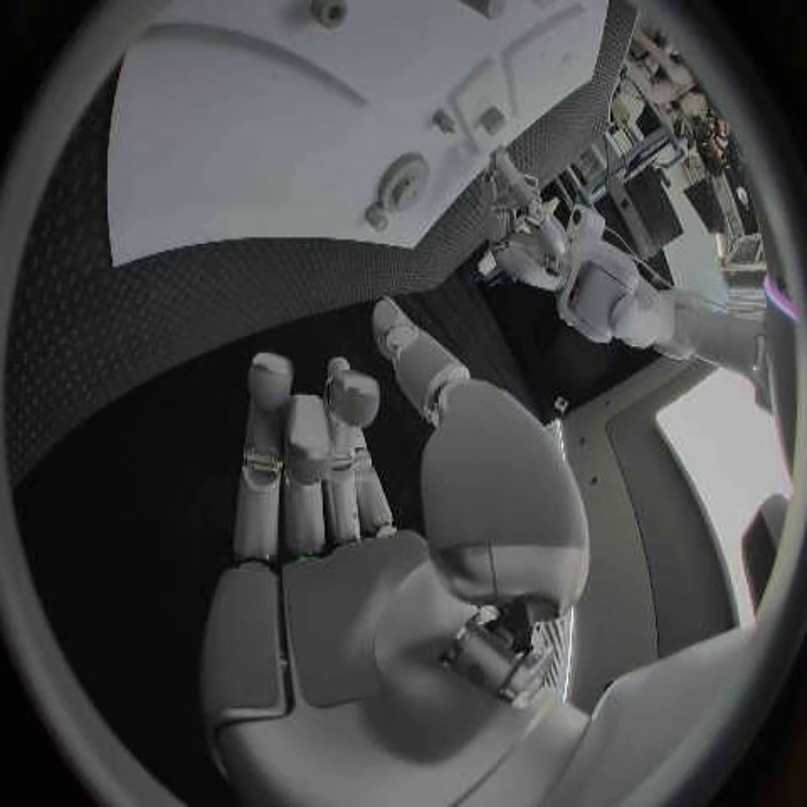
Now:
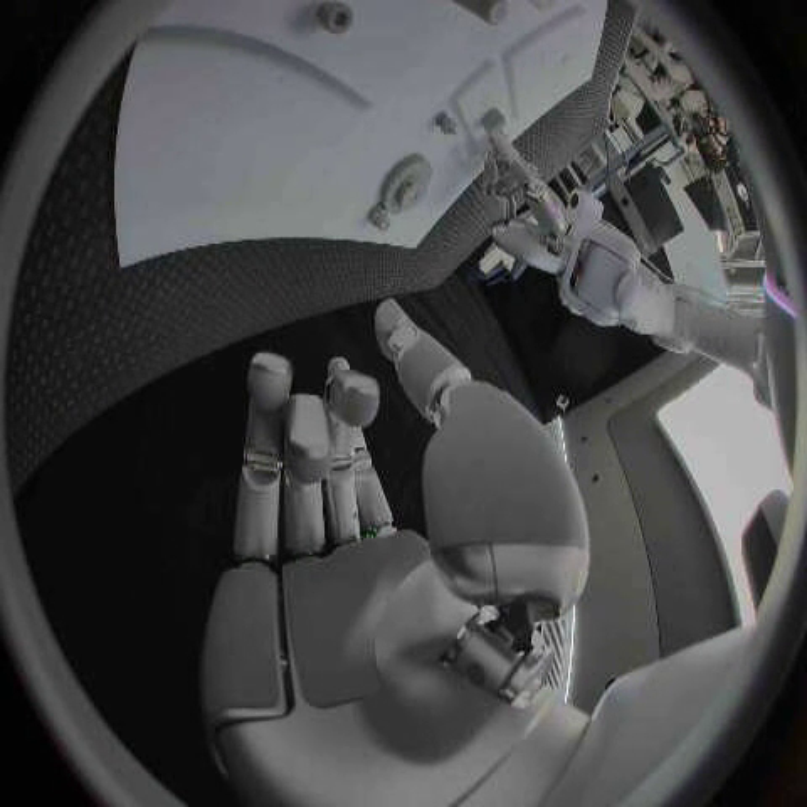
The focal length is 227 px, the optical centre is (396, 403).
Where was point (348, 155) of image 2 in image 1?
[345, 154]
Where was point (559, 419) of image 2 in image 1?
[557, 421]
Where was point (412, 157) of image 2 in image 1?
[410, 155]
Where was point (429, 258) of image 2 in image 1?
[427, 258]
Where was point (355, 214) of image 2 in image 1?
[352, 213]
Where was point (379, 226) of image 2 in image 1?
[376, 225]
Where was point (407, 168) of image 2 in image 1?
[405, 167]
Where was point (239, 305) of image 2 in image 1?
[236, 304]
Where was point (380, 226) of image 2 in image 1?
[378, 225]
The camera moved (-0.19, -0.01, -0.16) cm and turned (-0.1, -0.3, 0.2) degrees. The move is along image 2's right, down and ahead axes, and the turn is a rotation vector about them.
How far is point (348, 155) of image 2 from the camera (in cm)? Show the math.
In image 1: (345, 154)
Lens distortion: too large to triangulate
Depth by eye ≈ 13.0 cm
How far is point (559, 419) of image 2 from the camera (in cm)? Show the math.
In image 1: (557, 421)
Lens distortion: too large to triangulate
Depth by eye ≈ 220.5 cm
